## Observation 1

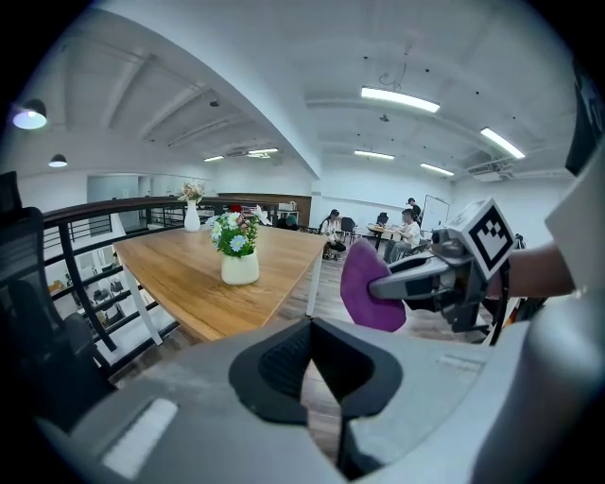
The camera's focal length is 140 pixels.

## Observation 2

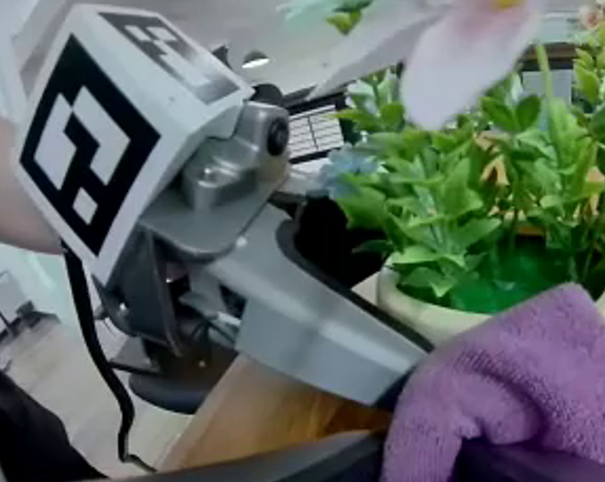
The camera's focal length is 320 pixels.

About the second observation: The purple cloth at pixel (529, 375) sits sixty-six millimetres from the camera.
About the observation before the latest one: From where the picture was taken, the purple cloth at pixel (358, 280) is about one hundred eighty-nine millimetres away.
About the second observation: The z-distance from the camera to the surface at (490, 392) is seventy-four millimetres.
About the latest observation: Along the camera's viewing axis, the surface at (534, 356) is sixty-eight millimetres out.
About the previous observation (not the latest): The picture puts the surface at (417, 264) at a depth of one hundred eighty-five millimetres.
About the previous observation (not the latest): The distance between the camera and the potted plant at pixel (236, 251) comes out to three hundred seven millimetres.
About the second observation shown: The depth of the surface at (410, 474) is seventy-two millimetres.
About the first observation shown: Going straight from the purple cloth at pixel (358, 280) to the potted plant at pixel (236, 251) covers two hundred sixty-one millimetres.
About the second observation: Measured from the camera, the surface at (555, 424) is fifty-nine millimetres away.
